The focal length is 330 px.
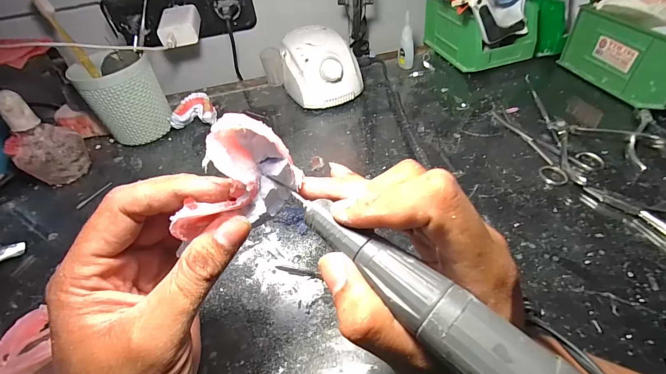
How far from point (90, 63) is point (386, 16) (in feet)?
1.551

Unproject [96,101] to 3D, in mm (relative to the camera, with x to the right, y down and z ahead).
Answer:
(-301, -109, 420)

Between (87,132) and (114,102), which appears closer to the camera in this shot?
(114,102)

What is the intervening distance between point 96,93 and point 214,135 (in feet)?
1.238

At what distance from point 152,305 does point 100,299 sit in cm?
2.3

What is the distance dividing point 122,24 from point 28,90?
7.93 inches

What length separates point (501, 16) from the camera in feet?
1.644

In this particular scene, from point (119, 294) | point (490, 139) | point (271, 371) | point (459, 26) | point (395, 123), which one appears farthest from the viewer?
point (459, 26)

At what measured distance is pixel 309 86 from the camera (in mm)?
480

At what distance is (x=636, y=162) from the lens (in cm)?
35.8

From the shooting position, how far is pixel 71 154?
42.5 centimetres

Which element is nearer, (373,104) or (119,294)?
(119,294)

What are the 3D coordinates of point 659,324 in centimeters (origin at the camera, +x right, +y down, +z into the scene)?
(24.8, 10.4, 25.0)

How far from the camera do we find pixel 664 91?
15.75 inches

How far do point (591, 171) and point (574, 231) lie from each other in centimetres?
9.2

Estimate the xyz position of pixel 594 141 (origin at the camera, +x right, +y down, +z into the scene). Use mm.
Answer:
(311, -54, 393)

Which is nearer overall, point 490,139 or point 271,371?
point 271,371

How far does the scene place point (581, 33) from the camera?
1.575ft

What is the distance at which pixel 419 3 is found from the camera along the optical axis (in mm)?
583

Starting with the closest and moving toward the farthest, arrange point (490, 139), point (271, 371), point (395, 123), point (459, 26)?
point (271, 371) < point (490, 139) < point (395, 123) < point (459, 26)

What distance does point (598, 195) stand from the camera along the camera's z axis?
33.5cm

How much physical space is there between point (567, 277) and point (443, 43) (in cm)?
44.6

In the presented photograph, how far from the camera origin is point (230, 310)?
29.0cm
